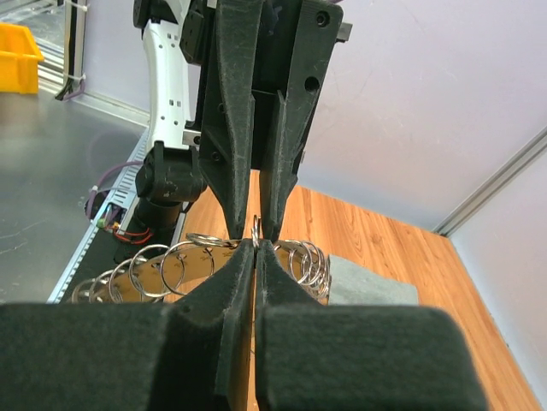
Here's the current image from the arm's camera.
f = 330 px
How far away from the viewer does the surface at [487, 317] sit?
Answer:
Close to 74.1 cm.
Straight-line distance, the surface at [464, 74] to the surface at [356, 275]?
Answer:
Looks like 47.8 cm.
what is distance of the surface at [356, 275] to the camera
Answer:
Looks like 61.8 cm.
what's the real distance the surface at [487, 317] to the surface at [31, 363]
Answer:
Just about 90.8 cm.
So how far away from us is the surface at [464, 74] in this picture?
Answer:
69.2 cm or so.
